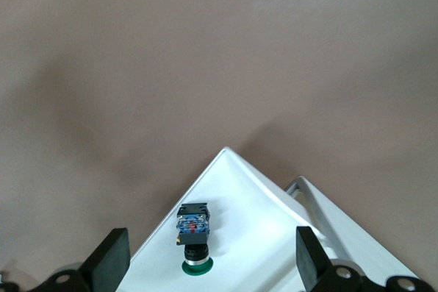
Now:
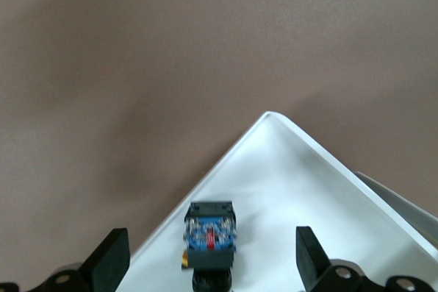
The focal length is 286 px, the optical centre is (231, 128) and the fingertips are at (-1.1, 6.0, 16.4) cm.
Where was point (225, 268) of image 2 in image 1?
[203, 243]
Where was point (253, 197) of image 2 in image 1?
[220, 200]
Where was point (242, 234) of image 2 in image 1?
[214, 223]
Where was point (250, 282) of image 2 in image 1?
[222, 252]
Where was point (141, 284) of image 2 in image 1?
[155, 255]
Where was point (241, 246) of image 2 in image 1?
[214, 230]
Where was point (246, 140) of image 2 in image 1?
[212, 167]
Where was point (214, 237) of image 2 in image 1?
[194, 226]
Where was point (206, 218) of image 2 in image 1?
[189, 215]
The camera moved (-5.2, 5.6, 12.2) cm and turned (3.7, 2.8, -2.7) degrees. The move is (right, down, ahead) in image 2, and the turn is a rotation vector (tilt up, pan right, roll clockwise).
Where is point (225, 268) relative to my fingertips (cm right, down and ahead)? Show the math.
In image 1: (203, 243)
Lens distortion: small
Corrected for the turn = (203, 243) rotated by (-3.7, -2.8, 2.7) degrees = (182, 264)
Disparity in x = 182 - 225 = -43 px
Pixels from centre = 182 - 231 = -49 px
Depth = (focal length * move right - pixels from centre * move ahead) / disparity = (286 * (-5.2) - (-49) * 12.2) / (-43) = (-1487.2 - (-597.8)) / (-43) = -889.4 / (-43) = 20.7 cm
Right of the camera = (x - centre x) * depth / focal length = (225 - 231) * 20.7 / 286 = -0.4 cm
Down from the camera = (y - centre y) * depth / focal length = (268 - 128) * 20.7 / 286 = 10.1 cm
Offset = (right, down, depth) - fingertips = (-0.4, 10.1, 20.7) - (-1.1, 6.0, 16.4) = (0.7, 4.1, 4.3) cm
Between the fingers? no
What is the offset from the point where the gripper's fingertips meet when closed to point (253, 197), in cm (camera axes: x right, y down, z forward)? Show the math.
In image 1: (220, 200)
Lens distortion: small
Corrected for the turn = (220, 200) rotated by (-3.7, -2.8, 2.7) degrees = (202, 219)
Disparity in x = 202 - 253 = -51 px
Pixels from centre = 202 - 231 = -29 px
Depth = (focal length * move right - pixels from centre * move ahead) / disparity = (286 * (-5.2) - (-29) * 12.2) / (-51) = (-1487.2 - (-353.8)) / (-51) = -1133.4 / (-51) = 22.2 cm
Right of the camera = (x - centre x) * depth / focal length = (253 - 231) * 22.2 / 286 = 1.7 cm
Down from the camera = (y - centre y) * depth / focal length = (197 - 128) * 22.2 / 286 = 5.4 cm
Offset = (right, down, depth) - fingertips = (1.7, 5.4, 22.2) - (-1.1, 6.0, 16.4) = (2.8, -0.6, 5.8) cm
Between the fingers? no
